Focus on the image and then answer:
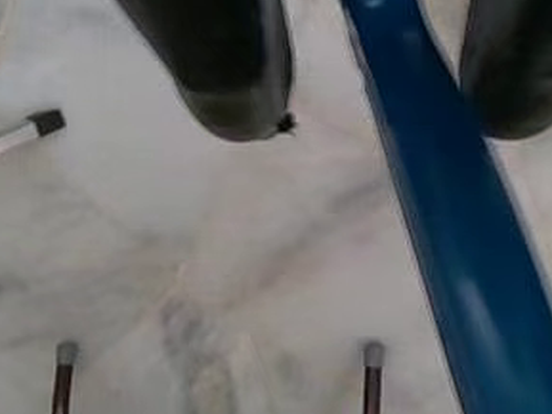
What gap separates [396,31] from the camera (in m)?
0.089

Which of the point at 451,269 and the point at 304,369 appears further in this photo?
the point at 304,369

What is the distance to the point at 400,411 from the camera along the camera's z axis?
0.953m

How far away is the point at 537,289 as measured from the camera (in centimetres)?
8.1

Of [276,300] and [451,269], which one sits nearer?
[451,269]

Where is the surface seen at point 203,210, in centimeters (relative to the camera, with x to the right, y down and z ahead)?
(-8.2, 0.5, 88.1)

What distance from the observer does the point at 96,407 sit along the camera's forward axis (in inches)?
41.10

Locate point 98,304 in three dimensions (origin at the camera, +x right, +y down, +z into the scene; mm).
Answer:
(-222, 123, 968)

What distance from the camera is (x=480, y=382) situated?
0.082 metres

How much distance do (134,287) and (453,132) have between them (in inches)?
34.99

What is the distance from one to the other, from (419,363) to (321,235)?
0.206 m

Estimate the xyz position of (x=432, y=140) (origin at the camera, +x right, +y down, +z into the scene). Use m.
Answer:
(0.018, -0.008, 0.085)

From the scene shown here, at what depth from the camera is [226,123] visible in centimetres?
10.5

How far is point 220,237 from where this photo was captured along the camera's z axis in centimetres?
89.2

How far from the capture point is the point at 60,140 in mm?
878

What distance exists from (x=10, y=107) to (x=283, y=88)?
32.80 inches

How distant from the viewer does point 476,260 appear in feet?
0.261

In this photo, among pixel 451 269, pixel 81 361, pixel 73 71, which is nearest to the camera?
pixel 451 269

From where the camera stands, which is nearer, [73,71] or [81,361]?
[73,71]

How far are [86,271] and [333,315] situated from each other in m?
0.309

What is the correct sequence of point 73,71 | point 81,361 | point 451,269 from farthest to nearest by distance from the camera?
point 81,361 > point 73,71 > point 451,269

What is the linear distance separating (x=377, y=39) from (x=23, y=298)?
3.171 ft

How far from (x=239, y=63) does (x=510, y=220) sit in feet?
0.113
